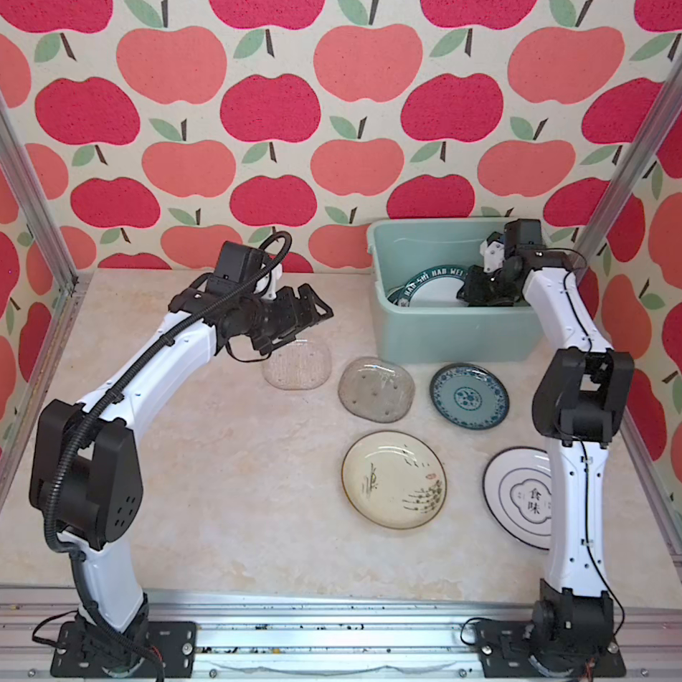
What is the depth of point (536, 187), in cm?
109.9
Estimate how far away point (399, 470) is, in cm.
92.7
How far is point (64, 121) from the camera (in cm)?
97.8
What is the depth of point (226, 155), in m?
1.040
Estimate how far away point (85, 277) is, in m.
1.258
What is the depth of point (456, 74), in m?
0.928
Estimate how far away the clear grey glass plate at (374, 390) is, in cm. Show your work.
Edge pixels: (338, 377), (411, 404)
Actual span ≈ 15.0 cm
Apparent span = √((411 − 338)² + (404 − 377)²) = 78 px
Focal length ≈ 530 px
Depth = focal length × actual span ÷ apparent span = 530 × 15.0 ÷ 78 = 101.9 cm
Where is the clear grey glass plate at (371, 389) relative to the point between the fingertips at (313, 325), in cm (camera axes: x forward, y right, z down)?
17.4, 12.3, 12.7
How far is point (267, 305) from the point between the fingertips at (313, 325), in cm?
12.9
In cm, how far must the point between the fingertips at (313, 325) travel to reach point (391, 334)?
20.7
